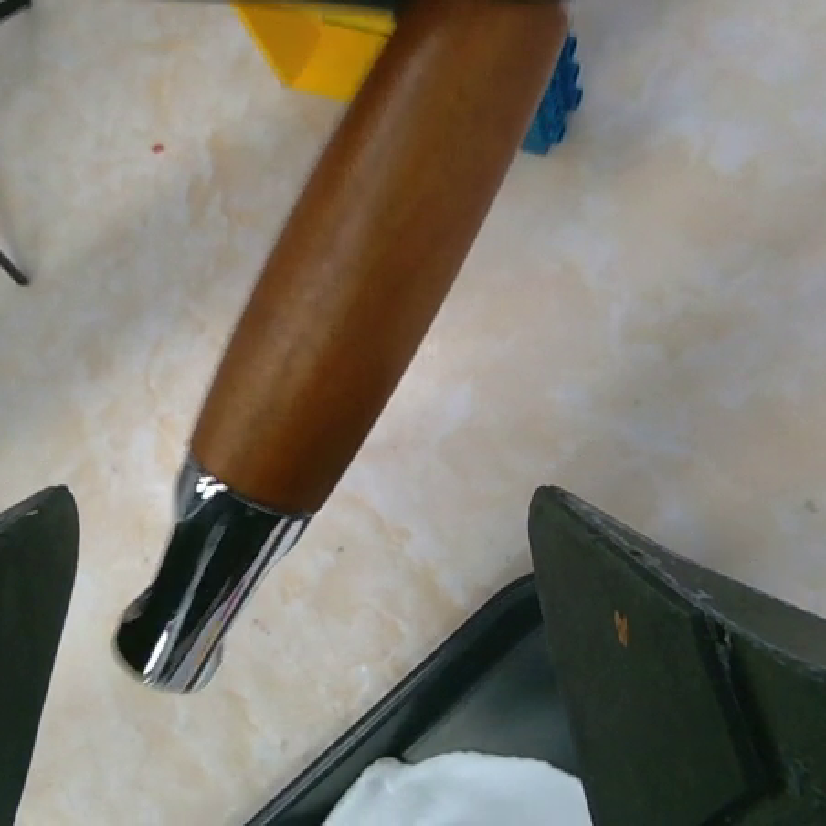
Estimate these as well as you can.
**Question:** Is the brown wooden handle situated farther than 13 cm from the tips of the gripper's fingers, straight-line? True or false?
**Answer:** False

**Question:** For the gripper to distance itself from the black tray at (477, 702), does it need to move left or right?
**Answer:** Left

**Question:** To get the brown wooden handle onto the black tray at (477, 702), is the required image direction down or up?
**Answer:** Down

**Question:** quick depth q: does the brown wooden handle need to go farther from the cam or closer to the cam to get to the black tray at (477, 702)?
**Answer:** Farther

